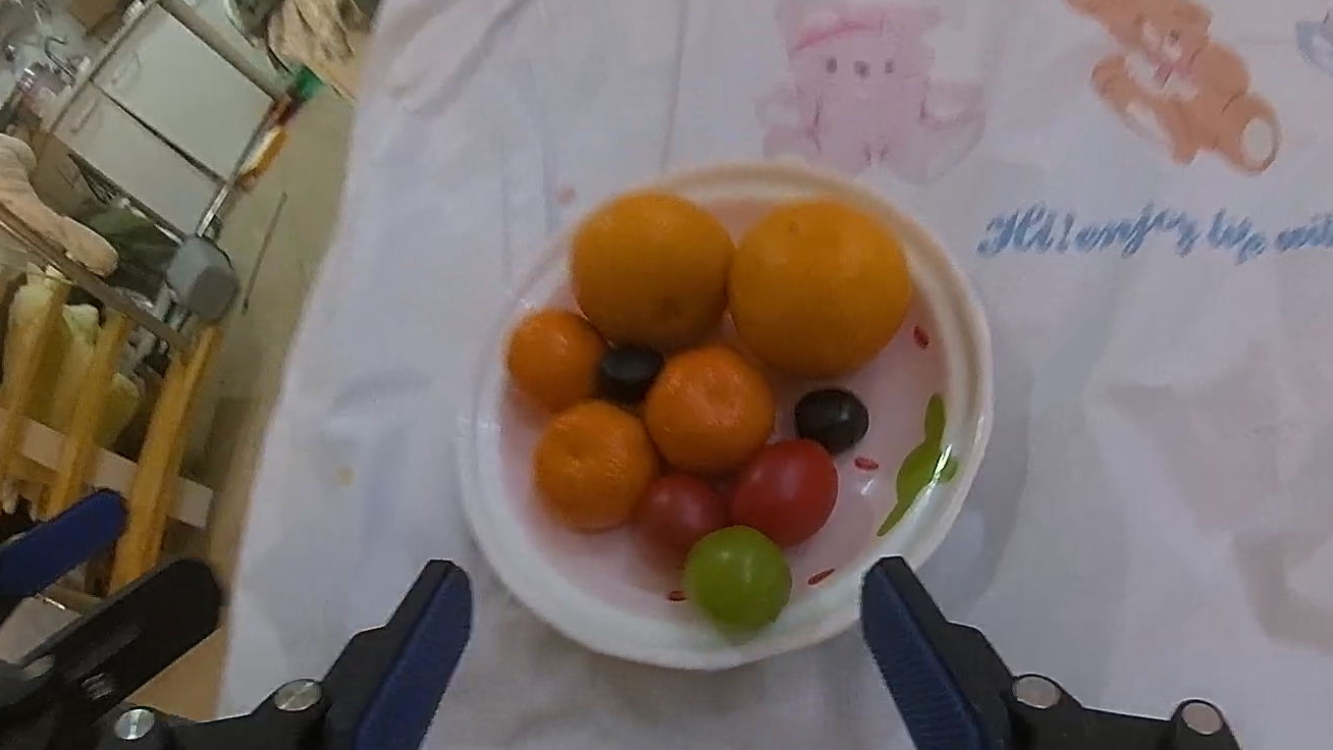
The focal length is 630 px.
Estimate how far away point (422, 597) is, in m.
0.098
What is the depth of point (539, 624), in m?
0.220
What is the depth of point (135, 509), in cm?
105.1
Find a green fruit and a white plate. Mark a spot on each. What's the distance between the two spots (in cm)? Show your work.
Green fruit: pixel (737, 577), depth ~ 17.1 cm
White plate: pixel (961, 346), depth ~ 19.1 cm
Offset across the image ~ 10.3 cm
Depth offset = 19.1 - 17.1 = 2.0 cm
Straight-line distance = sqrt(offset across the image**2 + depth offset**2) = sqrt(10.3**2 + 2.0**2) = 10.5 cm
